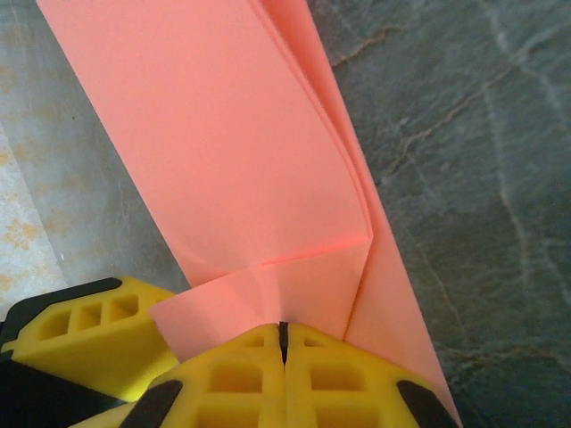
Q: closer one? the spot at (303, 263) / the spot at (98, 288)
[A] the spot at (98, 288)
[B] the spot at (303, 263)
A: B
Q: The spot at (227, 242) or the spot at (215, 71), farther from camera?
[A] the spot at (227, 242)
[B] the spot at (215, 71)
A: A
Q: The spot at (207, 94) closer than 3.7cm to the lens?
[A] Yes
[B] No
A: B
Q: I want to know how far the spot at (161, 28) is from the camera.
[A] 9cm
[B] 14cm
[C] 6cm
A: A
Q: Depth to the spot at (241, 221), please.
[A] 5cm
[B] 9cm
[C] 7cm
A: B
